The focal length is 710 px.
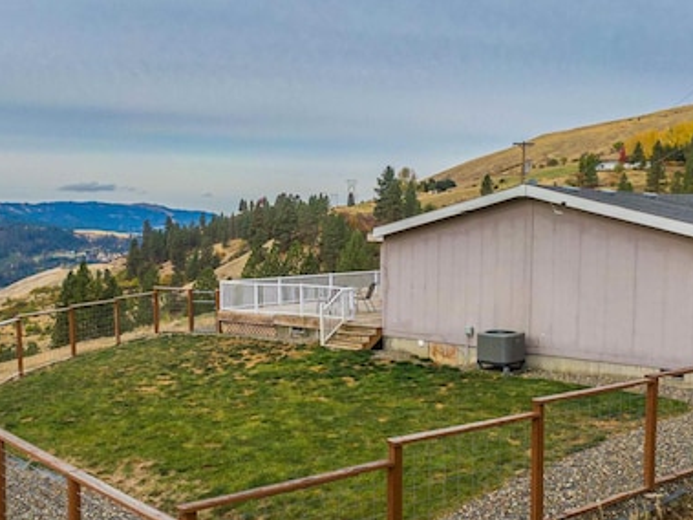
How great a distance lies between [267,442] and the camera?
29.3ft

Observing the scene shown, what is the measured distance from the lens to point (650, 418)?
19.7ft

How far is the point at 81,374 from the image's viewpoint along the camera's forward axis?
14.5m

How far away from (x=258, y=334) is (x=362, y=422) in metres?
8.88

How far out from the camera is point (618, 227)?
41.5 ft

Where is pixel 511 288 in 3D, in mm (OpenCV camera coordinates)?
(3226, 568, 13960)

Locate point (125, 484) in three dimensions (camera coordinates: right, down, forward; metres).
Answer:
(-2.38, 2.42, 7.60)

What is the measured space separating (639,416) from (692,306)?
3.36m

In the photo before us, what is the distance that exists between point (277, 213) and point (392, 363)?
5857 cm

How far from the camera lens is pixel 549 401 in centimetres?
534

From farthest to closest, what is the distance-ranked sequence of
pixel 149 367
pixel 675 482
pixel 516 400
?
1. pixel 149 367
2. pixel 516 400
3. pixel 675 482

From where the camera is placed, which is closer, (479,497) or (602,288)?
(479,497)

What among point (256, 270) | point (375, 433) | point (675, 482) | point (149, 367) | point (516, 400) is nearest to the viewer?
point (675, 482)

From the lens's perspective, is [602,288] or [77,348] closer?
[602,288]

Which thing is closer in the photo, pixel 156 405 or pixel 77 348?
pixel 156 405

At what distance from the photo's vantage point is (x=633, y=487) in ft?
20.7

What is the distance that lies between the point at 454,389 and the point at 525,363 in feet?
7.57

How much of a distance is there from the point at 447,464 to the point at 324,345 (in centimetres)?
914

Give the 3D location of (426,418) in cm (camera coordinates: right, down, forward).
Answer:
(114, 224, 997)

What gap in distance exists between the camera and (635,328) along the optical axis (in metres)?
12.5

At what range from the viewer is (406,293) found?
51.4 feet

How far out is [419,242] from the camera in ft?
50.5

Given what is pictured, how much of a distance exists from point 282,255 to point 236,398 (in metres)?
50.5
